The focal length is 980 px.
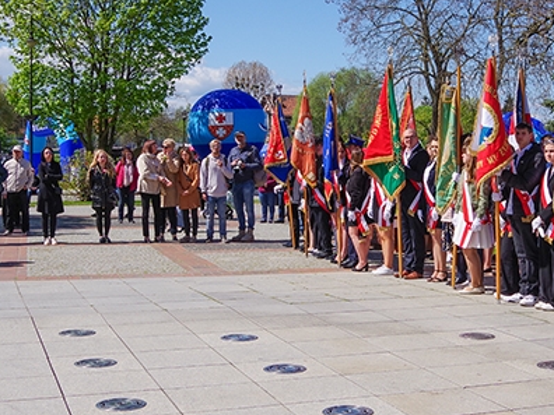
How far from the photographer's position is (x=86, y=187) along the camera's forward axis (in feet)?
107

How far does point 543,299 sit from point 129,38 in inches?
1301

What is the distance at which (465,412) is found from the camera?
6.56 metres

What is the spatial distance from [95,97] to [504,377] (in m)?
35.9

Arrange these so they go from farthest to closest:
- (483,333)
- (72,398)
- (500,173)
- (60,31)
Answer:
1. (60,31)
2. (500,173)
3. (483,333)
4. (72,398)

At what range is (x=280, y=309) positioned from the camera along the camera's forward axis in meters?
11.1

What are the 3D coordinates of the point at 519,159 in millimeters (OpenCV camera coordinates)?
(2741, -539, 10853)

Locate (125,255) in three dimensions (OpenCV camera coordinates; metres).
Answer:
(-2.54, 0.80, 16.93)

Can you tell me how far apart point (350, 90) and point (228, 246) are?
190ft

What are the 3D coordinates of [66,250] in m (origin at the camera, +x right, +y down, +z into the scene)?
(-3.65, 0.76, 17.63)

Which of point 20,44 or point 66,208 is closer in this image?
point 66,208

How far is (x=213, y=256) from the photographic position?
16.8 meters

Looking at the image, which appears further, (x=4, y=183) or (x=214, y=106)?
(x=214, y=106)

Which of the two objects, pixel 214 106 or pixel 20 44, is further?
pixel 20 44

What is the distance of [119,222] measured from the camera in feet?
80.5

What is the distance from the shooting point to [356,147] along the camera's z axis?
1491 cm

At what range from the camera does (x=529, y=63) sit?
51.3 ft

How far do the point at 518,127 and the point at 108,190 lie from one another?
9570mm

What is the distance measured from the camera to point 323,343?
9049 mm

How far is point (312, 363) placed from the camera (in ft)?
26.8

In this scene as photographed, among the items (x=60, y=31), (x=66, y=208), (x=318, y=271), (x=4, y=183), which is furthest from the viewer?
(x=60, y=31)

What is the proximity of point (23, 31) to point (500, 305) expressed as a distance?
34103 mm

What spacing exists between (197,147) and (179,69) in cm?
946
